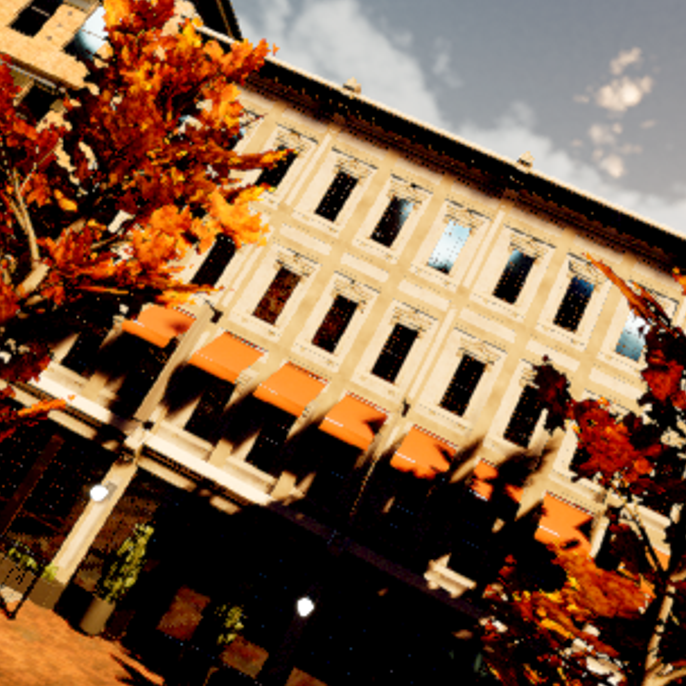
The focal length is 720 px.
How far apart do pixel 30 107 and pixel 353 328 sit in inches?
417

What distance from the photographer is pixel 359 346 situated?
1724 centimetres

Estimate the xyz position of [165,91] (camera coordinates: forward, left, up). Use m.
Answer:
(11.25, 2.71, 3.95)

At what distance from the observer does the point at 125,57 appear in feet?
39.4

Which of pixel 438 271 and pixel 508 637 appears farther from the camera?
pixel 438 271

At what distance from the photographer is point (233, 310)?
17912mm

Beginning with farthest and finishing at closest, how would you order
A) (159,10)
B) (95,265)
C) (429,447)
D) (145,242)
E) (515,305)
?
(515,305) > (429,447) > (145,242) > (95,265) > (159,10)

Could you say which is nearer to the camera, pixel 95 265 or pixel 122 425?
pixel 95 265

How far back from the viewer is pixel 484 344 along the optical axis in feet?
55.7

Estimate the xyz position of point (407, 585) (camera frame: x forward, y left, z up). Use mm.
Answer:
(15646, -1428, -4928)

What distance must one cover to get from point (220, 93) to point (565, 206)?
398 inches

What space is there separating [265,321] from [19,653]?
312 inches

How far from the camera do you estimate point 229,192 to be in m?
12.7

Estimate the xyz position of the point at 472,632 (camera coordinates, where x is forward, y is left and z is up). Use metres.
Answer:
(15.43, -2.75, -5.85)

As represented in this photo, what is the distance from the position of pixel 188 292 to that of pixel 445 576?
26.9ft

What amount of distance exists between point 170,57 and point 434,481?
962cm

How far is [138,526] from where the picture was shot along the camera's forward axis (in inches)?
664

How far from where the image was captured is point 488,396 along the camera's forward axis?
16.8 m

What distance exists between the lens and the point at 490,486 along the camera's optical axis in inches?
619

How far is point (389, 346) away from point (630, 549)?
7816 mm

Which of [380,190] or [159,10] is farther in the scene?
[380,190]

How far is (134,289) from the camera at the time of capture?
13.2 metres

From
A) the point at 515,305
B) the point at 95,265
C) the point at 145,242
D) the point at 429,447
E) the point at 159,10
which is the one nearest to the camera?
the point at 159,10
